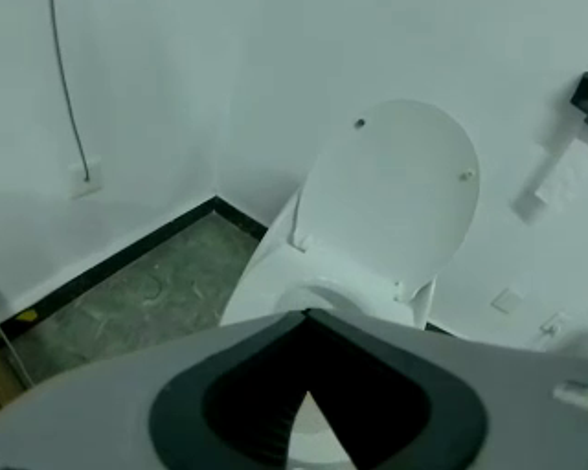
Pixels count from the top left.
[request] Estimate how far from the lens the spot at <331, 78> is. Use centimetres.
[reply] The range from the camera to the spot at <331, 78> is 74.7cm.
[request] From the camera's point of view, is the spot at <87, 59> or the spot at <407, 79> farther away?
[reply] Comparing the spot at <407, 79> with the spot at <87, 59>, the object at greater depth is the spot at <407, 79>.
[request] Find the real distance, not the image one, between the spot at <41, 276> and the spot at <118, 188>. Use centimetres.
[reply] The distance of the spot at <41, 276> from the spot at <118, 188> is about 33.3cm.
[request] From this vantage point, how far off is the spot at <41, 276>, in centimetres?
[reply] The estimated depth of the spot at <41, 276> from the camera is 61.7cm.
